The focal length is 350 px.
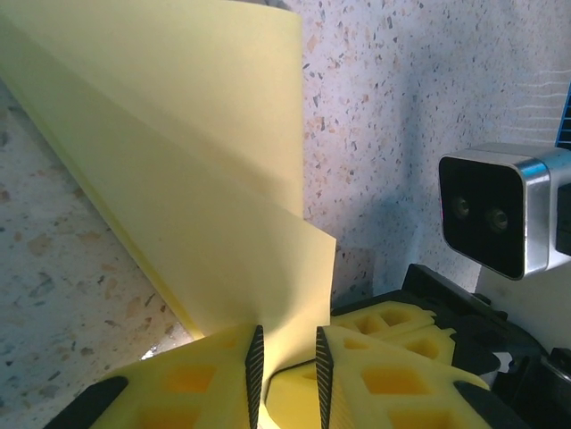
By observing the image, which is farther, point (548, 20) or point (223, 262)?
point (548, 20)

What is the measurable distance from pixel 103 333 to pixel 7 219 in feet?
0.11

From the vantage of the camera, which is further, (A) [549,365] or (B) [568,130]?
(B) [568,130]

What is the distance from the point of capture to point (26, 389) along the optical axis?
72 millimetres

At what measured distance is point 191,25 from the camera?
8.0 centimetres

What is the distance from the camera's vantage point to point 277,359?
0.360 feet

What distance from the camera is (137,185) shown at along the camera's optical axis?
0.08m

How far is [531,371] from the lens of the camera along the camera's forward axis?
120 millimetres

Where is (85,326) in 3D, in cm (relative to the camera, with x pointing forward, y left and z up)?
(7.8, 4.5, -2.5)

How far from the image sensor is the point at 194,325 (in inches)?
3.78

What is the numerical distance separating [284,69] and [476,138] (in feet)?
0.64

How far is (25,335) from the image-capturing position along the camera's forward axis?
70 millimetres

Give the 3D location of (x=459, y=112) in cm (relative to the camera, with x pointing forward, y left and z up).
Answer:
(21.1, -10.7, 6.2)

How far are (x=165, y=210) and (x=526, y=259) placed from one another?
112 millimetres

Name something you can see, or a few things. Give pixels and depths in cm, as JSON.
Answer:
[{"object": "paper", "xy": [178, 161], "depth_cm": 8.1}]

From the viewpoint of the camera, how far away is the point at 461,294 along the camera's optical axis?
0.480 feet

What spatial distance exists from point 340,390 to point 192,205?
0.05 m

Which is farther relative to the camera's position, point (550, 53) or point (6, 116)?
point (550, 53)
